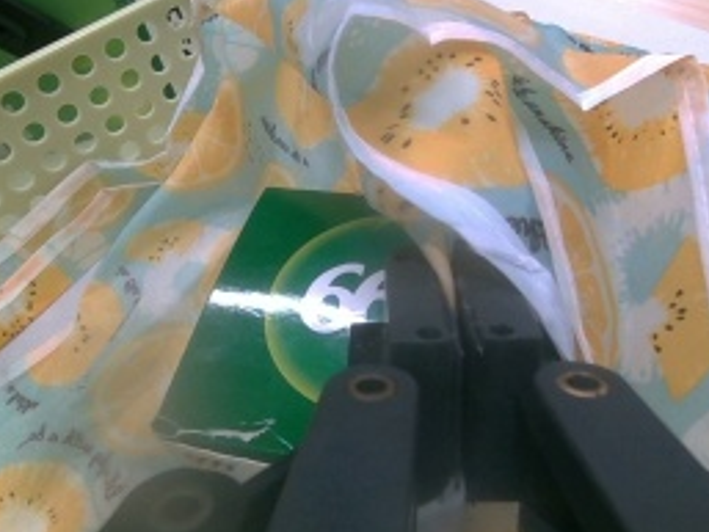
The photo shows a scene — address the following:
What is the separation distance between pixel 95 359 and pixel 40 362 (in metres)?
0.03

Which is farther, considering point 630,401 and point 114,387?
point 114,387

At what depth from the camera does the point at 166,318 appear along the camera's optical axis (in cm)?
22.7

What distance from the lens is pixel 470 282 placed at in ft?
0.29

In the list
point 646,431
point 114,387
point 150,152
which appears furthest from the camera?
point 150,152

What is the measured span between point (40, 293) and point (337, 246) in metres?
0.17

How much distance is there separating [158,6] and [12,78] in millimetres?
64

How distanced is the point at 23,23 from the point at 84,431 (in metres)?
0.18

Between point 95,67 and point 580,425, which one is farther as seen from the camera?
point 95,67

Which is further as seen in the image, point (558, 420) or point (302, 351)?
point (302, 351)

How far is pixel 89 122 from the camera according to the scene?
0.26 m

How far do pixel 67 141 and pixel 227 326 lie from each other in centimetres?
17.6

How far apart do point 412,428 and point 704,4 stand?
0.41 metres

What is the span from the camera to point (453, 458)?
7.6cm

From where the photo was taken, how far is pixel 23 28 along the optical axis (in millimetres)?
265

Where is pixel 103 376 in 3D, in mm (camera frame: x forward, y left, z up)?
(221, 90, -40)

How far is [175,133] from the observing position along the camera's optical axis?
267 millimetres

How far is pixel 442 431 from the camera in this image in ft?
0.25

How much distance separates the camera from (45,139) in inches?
10.00

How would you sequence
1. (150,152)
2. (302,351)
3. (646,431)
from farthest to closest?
(150,152) → (302,351) → (646,431)

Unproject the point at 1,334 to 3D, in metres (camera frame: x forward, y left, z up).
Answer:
(0.247, 0.141, -0.028)

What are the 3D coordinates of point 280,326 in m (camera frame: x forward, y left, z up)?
(0.126, 0.015, -0.013)

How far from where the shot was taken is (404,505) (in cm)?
5.1
